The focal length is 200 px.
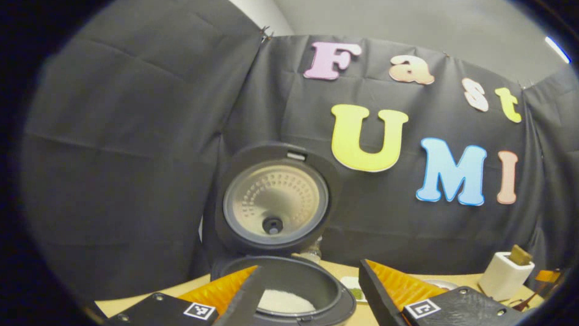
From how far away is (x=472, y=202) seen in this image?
62.3cm

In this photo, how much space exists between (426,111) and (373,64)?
1.460 feet

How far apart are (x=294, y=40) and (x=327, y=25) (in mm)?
1745

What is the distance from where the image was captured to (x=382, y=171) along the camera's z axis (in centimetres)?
81.9

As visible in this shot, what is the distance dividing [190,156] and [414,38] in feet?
8.66

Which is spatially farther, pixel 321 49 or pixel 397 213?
pixel 321 49

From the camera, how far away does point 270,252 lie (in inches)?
16.39

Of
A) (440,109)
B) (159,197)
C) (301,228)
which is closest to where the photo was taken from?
(301,228)

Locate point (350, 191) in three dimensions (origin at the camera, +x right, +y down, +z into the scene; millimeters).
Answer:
(276, 147, 839)

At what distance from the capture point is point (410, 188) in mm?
760

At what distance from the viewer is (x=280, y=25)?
220.1 cm

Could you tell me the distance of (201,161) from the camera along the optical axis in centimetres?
85.4

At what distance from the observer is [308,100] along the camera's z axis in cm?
98.5

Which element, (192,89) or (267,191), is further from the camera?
(192,89)

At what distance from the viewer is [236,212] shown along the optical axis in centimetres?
38.1

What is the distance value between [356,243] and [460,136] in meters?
0.81

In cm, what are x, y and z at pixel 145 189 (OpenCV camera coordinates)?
(-56.6, 10.7, 60.1)
